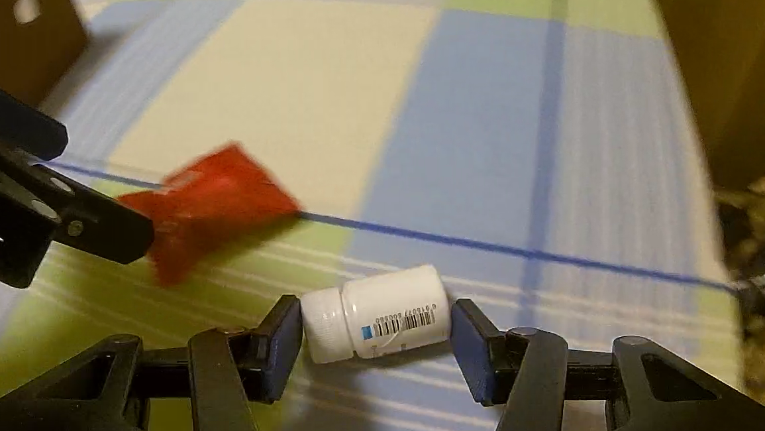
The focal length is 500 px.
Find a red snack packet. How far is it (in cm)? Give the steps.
Position in the image: (217, 199)
Edge pixels: (190, 164), (228, 243)
Size in the image = √((228 − 190)² + (243 − 164)²) = 88 px
Physical size ≈ 3.7 cm
Depth = focal length × physical size ÷ size in the image = 500 × 3.7 ÷ 88 = 21.0 cm
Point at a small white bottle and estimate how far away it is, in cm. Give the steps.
Position in the image: (401, 310)
Edge pixels: (368, 277), (384, 354)
Size in the image = √((384 − 368)² + (354 − 277)²) = 79 px
Physical size ≈ 2.3 cm
Depth = focal length × physical size ÷ size in the image = 500 × 2.3 ÷ 79 = 14.6 cm
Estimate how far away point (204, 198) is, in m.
0.19
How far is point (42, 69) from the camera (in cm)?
28.1
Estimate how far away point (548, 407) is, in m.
0.07
